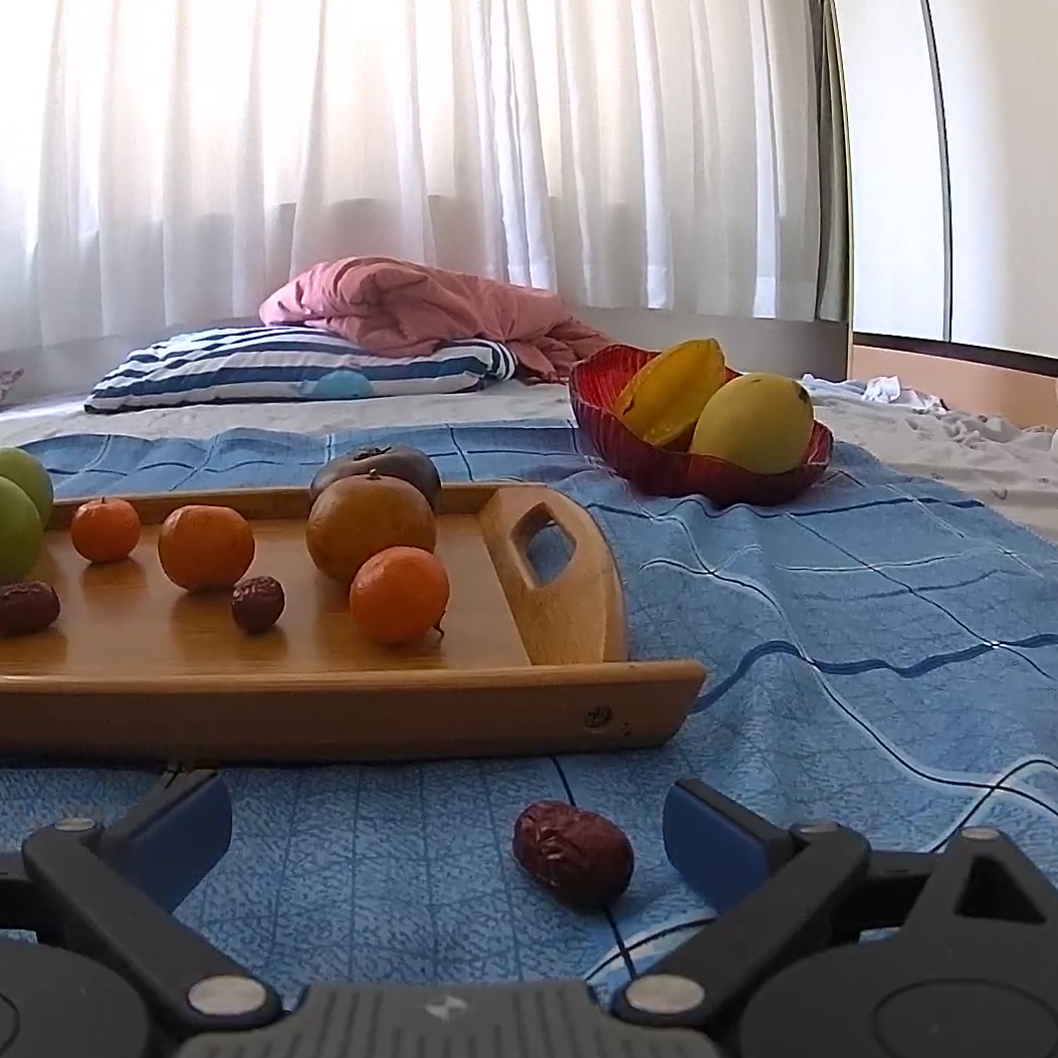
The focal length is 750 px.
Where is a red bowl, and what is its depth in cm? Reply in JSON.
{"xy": [656, 469], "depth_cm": 51.1}
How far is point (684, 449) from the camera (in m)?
0.547
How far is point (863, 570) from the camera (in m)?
0.357
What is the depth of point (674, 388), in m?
0.558
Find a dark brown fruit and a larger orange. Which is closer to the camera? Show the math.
Dark brown fruit: at (572, 850), depth ≈ 14.9 cm
Larger orange: at (204, 543), depth ≈ 30.3 cm
Depths: 14.9 < 30.3
Answer: dark brown fruit
